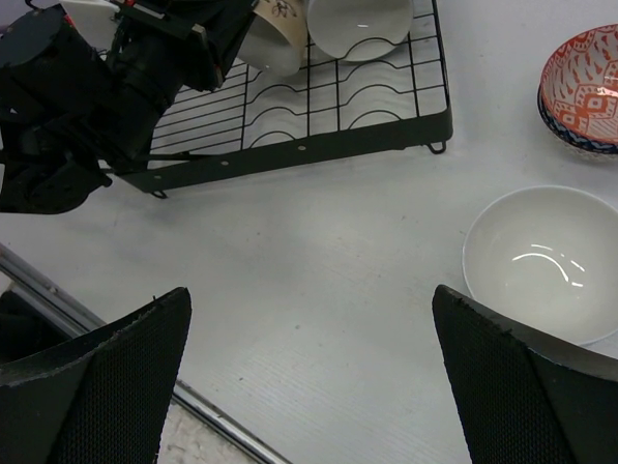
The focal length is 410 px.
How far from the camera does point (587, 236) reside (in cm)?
30.6

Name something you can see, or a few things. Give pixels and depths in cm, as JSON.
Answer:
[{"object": "patterned bowl", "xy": [592, 85], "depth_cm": 36.3}, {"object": "white bowl", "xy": [551, 263], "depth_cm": 33.8}]

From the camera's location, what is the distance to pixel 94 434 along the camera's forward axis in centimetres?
8.4

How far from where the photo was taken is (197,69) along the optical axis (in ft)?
1.244

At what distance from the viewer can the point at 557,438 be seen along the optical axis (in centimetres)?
7.2

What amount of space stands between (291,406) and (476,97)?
37.2cm

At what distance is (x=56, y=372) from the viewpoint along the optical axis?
7.5cm

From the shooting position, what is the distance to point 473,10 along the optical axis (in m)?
0.468

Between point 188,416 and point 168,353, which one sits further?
point 188,416

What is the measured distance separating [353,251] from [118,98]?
10.10 inches

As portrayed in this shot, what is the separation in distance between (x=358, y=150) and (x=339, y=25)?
15.3cm

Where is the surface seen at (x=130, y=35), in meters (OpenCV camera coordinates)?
(-0.152, -0.168, 0.349)

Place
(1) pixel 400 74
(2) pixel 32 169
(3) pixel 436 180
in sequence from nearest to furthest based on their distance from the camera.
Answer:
1. (2) pixel 32 169
2. (3) pixel 436 180
3. (1) pixel 400 74

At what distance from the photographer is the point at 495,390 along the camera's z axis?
0.319ft

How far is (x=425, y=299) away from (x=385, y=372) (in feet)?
0.254

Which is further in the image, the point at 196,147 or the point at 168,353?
the point at 196,147

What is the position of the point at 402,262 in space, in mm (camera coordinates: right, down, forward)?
(93, 30, 403)

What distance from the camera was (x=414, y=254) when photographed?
40.2cm
